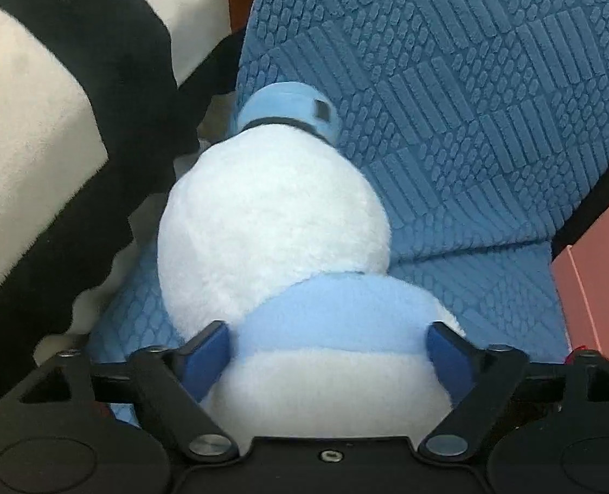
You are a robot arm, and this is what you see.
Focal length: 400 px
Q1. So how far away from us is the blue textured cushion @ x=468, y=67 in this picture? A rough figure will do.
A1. 31 cm

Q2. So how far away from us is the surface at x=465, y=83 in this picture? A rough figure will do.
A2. 32 cm

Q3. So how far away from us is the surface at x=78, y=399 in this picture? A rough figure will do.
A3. 8 cm

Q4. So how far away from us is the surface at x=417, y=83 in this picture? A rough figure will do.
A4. 32 cm

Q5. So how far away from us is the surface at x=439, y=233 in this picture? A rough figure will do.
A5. 36 cm

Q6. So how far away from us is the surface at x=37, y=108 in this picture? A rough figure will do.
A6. 18 cm

